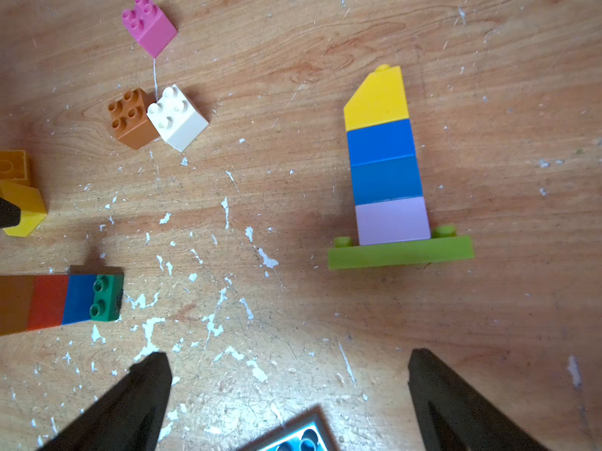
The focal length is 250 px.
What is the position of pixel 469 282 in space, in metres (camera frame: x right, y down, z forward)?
(0.091, 0.029, 0.143)

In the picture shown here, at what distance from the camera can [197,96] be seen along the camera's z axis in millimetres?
205

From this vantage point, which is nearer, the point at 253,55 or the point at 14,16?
the point at 253,55

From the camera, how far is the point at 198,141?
197mm

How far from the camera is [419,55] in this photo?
16.8 centimetres

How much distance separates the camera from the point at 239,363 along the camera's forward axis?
0.16m

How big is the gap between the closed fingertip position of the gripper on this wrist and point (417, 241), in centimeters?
7.6

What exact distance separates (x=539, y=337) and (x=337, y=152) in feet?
0.46

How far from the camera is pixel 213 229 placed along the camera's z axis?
0.18 meters

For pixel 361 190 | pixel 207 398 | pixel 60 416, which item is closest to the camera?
pixel 361 190

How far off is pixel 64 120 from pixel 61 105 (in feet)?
0.06

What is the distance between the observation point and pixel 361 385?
5.76 inches

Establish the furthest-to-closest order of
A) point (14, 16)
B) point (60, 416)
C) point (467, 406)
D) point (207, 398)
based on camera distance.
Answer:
point (14, 16)
point (60, 416)
point (207, 398)
point (467, 406)

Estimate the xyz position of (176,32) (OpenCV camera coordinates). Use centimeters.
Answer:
(-11.3, -16.3, 21.9)

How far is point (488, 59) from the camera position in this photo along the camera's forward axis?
0.16 metres

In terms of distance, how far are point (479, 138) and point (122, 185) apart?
263 mm

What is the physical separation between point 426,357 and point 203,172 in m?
0.17

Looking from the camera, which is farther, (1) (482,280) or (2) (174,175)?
(2) (174,175)

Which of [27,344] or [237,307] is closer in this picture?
[237,307]

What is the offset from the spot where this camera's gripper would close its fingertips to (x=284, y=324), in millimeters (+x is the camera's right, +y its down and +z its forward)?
(-7, 9, 64)

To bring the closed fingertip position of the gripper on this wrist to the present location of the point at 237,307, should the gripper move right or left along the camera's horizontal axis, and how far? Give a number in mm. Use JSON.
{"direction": "left", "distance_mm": 39}

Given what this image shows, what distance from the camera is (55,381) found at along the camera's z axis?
0.19 metres

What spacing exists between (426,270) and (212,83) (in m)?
0.20

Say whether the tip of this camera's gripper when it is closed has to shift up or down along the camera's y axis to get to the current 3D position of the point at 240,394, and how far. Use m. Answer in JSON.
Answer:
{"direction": "down", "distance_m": 0.050}

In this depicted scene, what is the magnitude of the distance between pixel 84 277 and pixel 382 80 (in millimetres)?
232

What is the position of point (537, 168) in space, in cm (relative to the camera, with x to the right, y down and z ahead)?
(12.8, -2.9, 14.4)

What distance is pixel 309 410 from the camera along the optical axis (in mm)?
150
